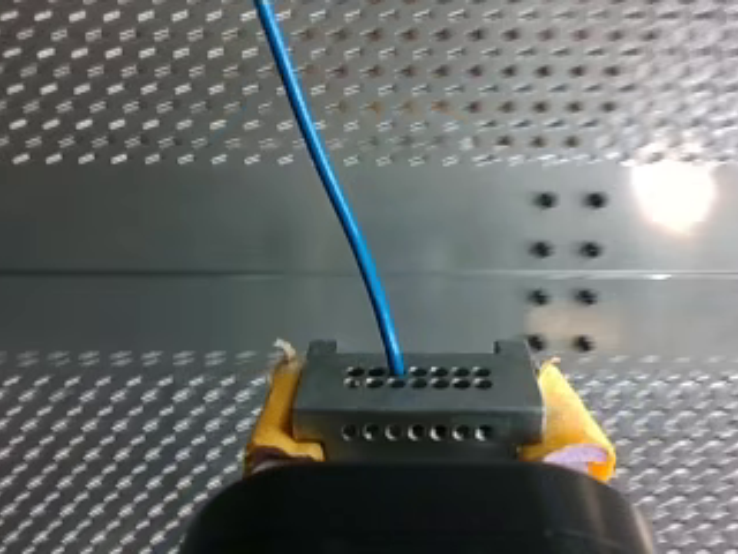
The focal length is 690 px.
### Guess how far the surface at x=478, y=111 is from the lens. Measure in m.
About 0.415 m

### From this vantage point, how far off is the surface at x=116, y=45? Measure in m.
About 0.419 m

### Let me know the depth of the surface at x=257, y=248. Measure in m.
About 0.438 m

### Give me the range from the camera to the surface at x=259, y=393. Measure in m.
About 0.456 m

### Say the depth of the surface at x=298, y=151. Measure in m.
About 0.425 m

